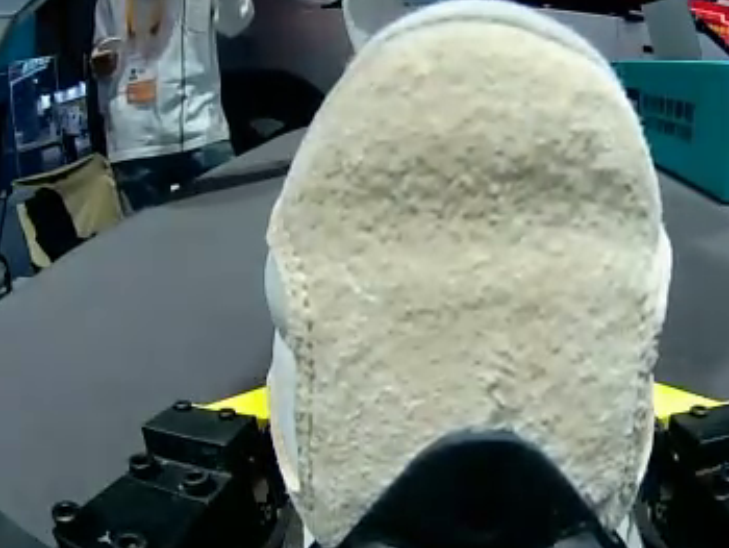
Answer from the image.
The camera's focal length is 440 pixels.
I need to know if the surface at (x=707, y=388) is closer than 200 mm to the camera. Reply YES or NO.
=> YES.
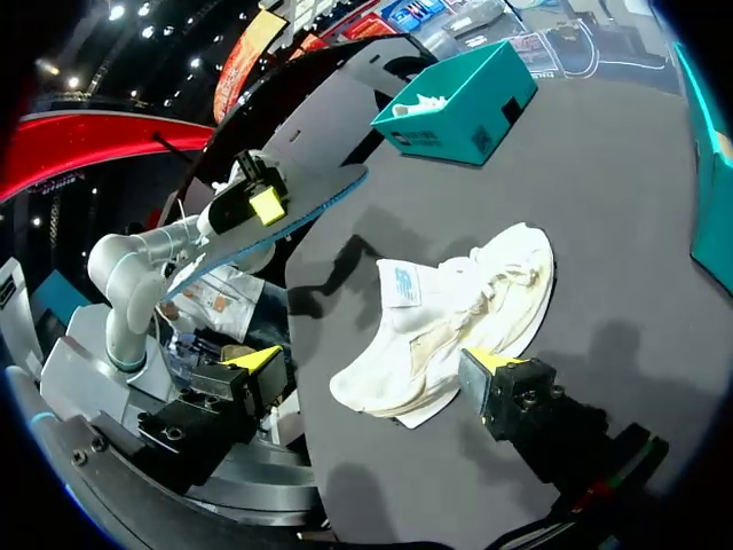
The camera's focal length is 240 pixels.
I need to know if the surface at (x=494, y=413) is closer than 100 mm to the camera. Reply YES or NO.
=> YES.
